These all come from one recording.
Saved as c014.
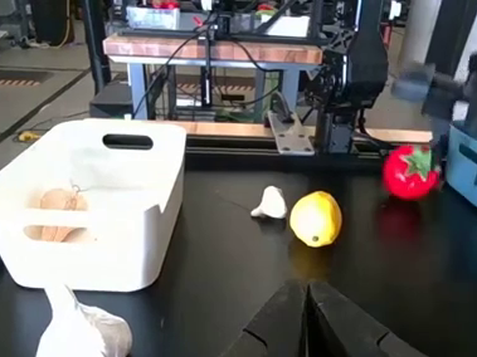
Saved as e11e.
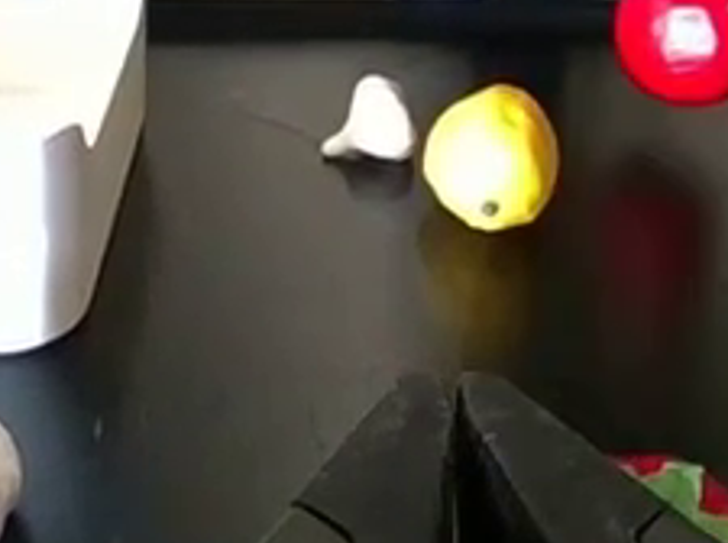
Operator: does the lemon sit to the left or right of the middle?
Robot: Right
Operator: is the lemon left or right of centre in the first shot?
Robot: Right
